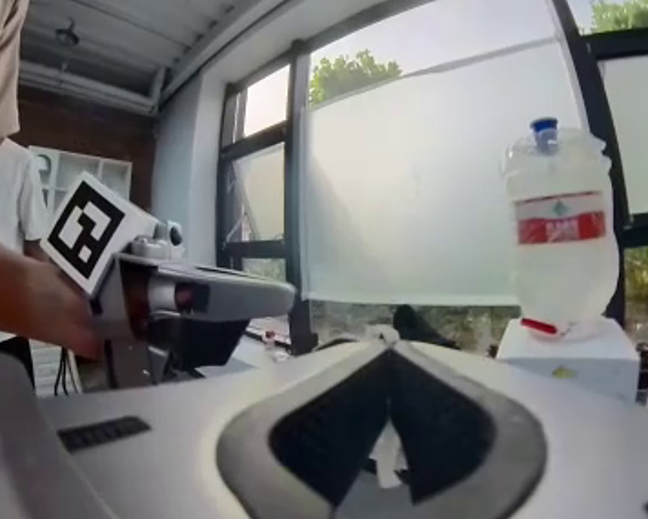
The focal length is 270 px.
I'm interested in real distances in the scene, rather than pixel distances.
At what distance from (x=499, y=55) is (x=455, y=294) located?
1.209 m

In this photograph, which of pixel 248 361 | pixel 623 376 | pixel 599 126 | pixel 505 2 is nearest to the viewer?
pixel 623 376

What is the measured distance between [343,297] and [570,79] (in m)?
1.650

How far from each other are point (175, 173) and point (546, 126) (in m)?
2.718

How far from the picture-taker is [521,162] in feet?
1.527

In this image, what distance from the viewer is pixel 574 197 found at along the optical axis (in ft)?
1.241

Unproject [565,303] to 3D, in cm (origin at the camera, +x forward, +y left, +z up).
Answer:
(42.3, -47.2, -11.2)

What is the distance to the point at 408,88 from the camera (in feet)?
4.062

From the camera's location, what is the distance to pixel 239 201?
2.327m

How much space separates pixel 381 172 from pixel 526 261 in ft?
3.420

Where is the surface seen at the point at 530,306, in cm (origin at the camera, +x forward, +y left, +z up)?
(51.0, -45.1, -12.7)

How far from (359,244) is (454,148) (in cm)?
73.4

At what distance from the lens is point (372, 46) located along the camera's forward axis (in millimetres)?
1380

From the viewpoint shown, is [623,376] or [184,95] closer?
[623,376]

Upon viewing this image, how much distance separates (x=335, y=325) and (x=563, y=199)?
1.482 m

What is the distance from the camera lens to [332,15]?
4.575ft

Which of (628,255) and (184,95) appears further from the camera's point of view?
(184,95)

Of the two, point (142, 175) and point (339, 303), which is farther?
point (142, 175)

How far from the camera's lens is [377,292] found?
4.902 ft

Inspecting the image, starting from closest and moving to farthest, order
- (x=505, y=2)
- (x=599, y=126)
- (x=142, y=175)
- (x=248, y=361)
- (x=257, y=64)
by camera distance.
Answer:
1. (x=599, y=126)
2. (x=505, y=2)
3. (x=248, y=361)
4. (x=257, y=64)
5. (x=142, y=175)

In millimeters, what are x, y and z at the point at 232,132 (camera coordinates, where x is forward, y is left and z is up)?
(2327, 870, 1102)

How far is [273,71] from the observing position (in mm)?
1973

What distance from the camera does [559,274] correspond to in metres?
0.424
